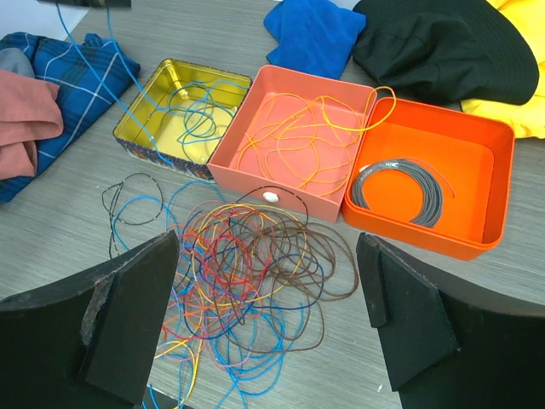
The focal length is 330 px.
If the grey coil is the target, is a rightward correction in the camera view the wrong move? No.
If the photo were rotated 360 degrees, which side would the grey coil end up on, right or left? Right.
